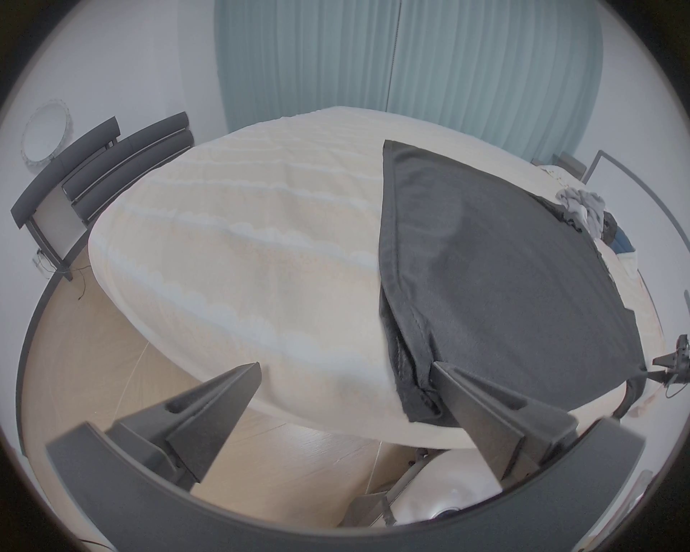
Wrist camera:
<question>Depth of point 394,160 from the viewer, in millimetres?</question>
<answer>Depth: 269 millimetres.</answer>
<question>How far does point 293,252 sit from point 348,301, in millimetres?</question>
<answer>approx 58 millimetres</answer>
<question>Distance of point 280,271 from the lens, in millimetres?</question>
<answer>128 millimetres.</answer>
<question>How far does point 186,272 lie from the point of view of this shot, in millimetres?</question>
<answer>I'd estimate 121 millimetres.</answer>
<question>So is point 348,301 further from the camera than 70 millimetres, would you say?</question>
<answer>Yes</answer>
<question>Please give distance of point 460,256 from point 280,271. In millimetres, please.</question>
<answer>That's roughly 148 millimetres.</answer>
